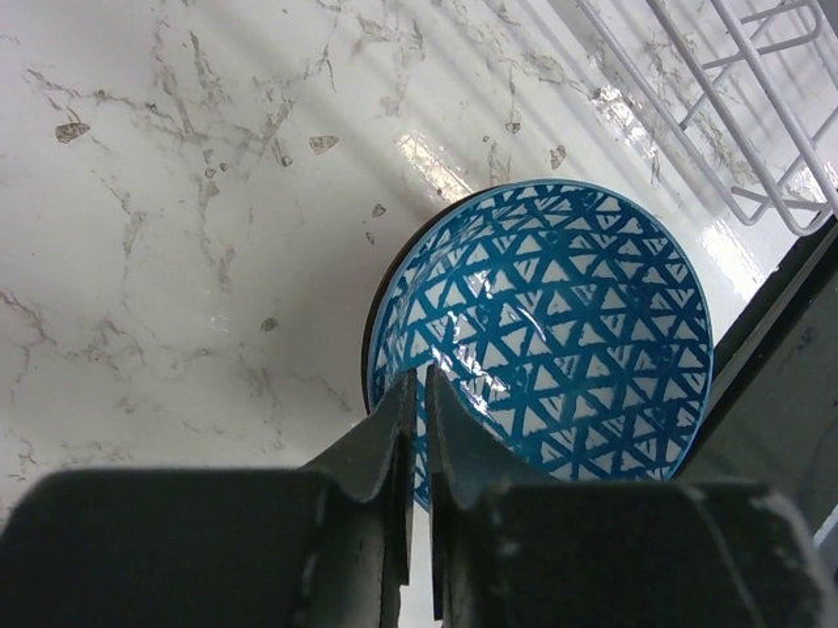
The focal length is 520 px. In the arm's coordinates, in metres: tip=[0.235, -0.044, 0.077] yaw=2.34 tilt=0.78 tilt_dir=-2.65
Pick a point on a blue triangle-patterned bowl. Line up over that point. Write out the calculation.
Blue triangle-patterned bowl: pixel (563, 329)
Spot straight below the gripper: (399, 357)
Error right in the picture ≈ 0.069 m
Error up in the picture ≈ 0.005 m
Picture right, in the arm's axes = (cos(yaw), sin(yaw)) = (cos(2.34), sin(2.34)) = (-0.696, 0.718)
Picture up, in the arm's axes = (-sin(yaw), cos(yaw)) = (-0.718, -0.696)
Move = error right · picture right + error up · picture up = 0.069 · (-0.696, 0.718) + 0.005 · (-0.718, -0.696) = (-0.052, 0.046) m
Goal = tip + move = (0.235, -0.044) + (-0.052, 0.046) = (0.183, 0.002) m
Distance to move = √((-0.052)² + 0.046²) = 0.069 m
Lined up to begin with (within 0.02 m)? 0.069 ≥ 0.02, so no
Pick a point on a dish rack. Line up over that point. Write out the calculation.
Dish rack: pixel (773, 131)
Spot straight below the gripper: (399, 357)
Error right in the picture ≈ 0.210 m
Error up in the picture ≈ 0.097 m
Picture right, in the arm's axes = (cos(yaw), sin(yaw)) = (cos(2.34), sin(2.34)) = (-0.696, 0.718)
Picture up, in the arm's axes = (-sin(yaw), cos(yaw)) = (-0.718, -0.696)
Move = error right · picture right + error up · picture up = 0.210 · (-0.696, 0.718) + 0.097 · (-0.718, -0.696) = (-0.216, 0.083) m
Goal = tip + move = (0.235, -0.044) + (-0.216, 0.083) = (0.019, 0.039) m
Distance to move = √((-0.216)² + 0.083²) = 0.231 m
Lined up to begin with (within 0.02 m)? 0.231 ≥ 0.02, so no
